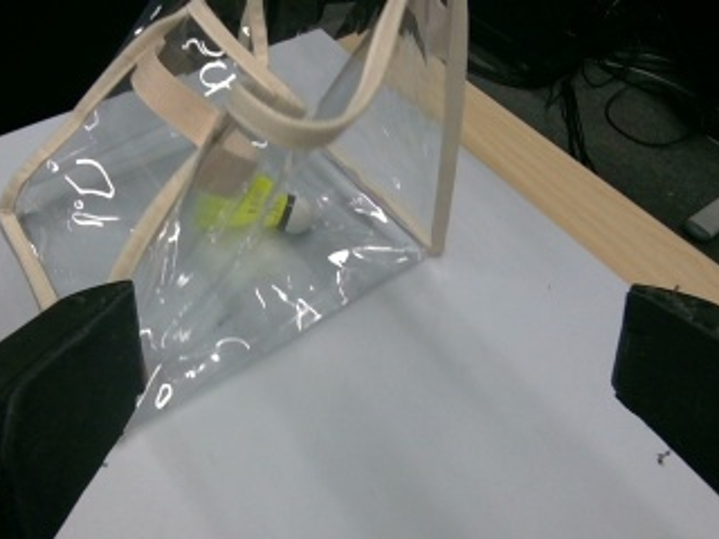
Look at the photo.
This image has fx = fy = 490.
Question: Is point (50, 441) or is point (535, 407) the farther one from the camera?
Answer: point (535, 407)

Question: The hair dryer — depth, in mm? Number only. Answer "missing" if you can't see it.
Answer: missing

Question: Let me know the depth of the yellow shuttlecock. Use mm. Number only. Answer "missing" if you can't see it.
Answer: 356

